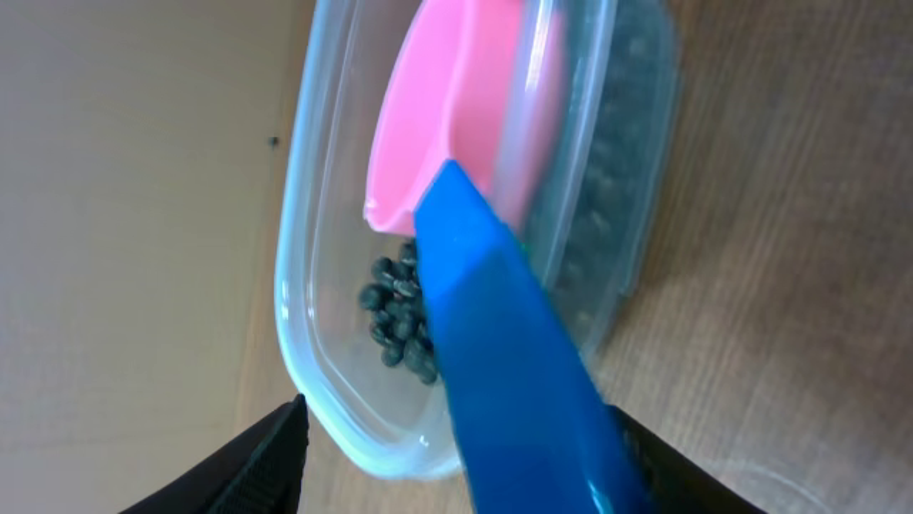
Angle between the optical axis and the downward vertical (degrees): 51
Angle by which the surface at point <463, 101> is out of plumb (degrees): 63
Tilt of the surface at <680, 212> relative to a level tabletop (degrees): 0
